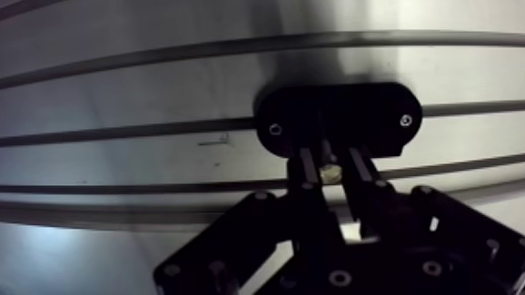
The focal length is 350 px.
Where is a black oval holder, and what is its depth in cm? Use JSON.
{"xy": [380, 115], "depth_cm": 20.1}
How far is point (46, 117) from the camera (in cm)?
21.7
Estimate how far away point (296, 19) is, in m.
0.185
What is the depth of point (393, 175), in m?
0.241
